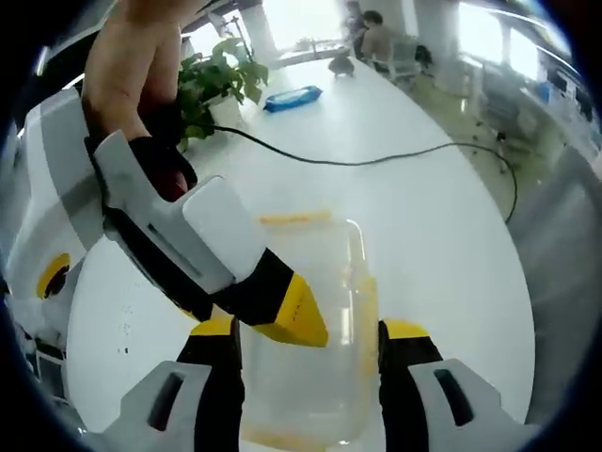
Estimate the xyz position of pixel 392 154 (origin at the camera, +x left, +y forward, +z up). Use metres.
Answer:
(-0.143, 0.296, 0.118)

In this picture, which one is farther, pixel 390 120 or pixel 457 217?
pixel 390 120

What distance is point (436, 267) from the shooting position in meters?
0.18

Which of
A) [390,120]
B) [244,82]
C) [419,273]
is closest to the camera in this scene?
[419,273]

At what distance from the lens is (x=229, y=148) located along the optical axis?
44.1 centimetres

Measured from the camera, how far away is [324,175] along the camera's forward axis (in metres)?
0.30

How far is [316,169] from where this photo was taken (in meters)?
0.31

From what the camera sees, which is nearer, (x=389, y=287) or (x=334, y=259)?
(x=389, y=287)

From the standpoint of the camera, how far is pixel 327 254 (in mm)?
219

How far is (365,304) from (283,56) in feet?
12.80

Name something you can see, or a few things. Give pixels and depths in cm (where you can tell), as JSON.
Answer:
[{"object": "blue pack", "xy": [293, 98], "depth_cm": 50.5}, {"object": "potted plant", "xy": [221, 80], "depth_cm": 34.6}, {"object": "black cable", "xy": [377, 160]}, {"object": "white table", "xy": [414, 217], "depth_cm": 22.1}, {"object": "clear plastic container", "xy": [324, 377]}]

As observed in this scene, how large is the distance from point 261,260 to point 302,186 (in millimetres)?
235

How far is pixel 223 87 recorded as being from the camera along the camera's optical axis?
0.37 meters

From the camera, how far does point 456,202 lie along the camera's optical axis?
216 mm

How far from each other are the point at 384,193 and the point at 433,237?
90 millimetres

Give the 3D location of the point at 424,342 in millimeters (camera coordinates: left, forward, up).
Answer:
(-49, 61, -48)

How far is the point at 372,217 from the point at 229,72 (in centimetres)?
47.0

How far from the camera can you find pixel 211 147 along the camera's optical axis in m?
0.48
